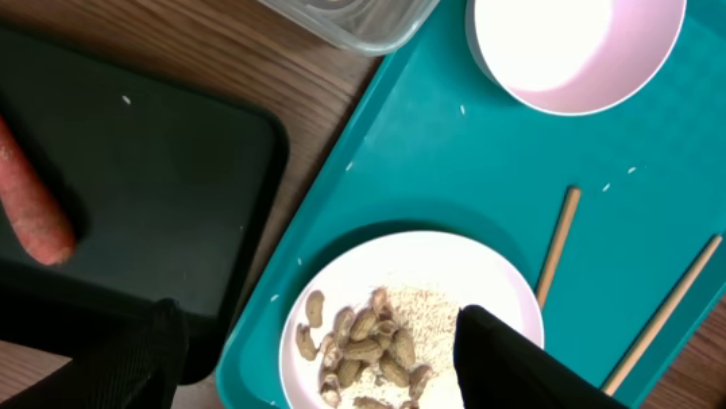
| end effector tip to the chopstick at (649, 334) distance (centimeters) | 35.5 |
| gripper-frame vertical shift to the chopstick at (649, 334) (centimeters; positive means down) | 18.7 |
